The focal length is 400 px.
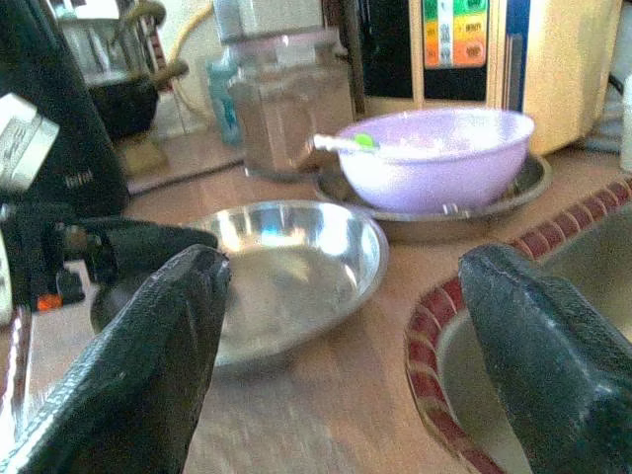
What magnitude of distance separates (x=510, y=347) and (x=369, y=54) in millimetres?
440

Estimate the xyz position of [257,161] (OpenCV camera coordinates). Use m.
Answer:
(-0.068, -0.084, 0.468)

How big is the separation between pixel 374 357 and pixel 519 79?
267mm

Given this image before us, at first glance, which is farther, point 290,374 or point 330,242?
point 330,242

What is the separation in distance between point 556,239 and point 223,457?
25.3cm

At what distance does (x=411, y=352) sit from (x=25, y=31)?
39.9cm

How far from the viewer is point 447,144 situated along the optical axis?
335 mm

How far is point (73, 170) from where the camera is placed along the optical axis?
1.222ft

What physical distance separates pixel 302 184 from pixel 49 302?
0.28 m

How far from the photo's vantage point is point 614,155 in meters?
0.37

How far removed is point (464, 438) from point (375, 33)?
0.41 m

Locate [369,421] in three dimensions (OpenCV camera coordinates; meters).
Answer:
(0.022, 0.076, 0.159)

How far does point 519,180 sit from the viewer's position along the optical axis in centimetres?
29.4

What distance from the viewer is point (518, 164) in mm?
265

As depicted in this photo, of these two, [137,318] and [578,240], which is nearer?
[137,318]

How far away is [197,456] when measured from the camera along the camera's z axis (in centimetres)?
15.6

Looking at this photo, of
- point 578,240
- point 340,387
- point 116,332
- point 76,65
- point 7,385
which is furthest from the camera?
point 76,65

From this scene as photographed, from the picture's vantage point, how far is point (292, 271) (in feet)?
0.84

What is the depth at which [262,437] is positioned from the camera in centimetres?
15.9

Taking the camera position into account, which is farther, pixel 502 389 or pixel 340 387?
pixel 340 387

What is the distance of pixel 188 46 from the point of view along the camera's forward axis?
75.7 cm

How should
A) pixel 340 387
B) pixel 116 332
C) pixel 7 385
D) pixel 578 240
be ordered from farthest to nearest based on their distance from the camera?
pixel 578 240, pixel 7 385, pixel 340 387, pixel 116 332

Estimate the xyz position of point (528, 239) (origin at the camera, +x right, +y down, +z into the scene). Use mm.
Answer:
(148, 5, 272)
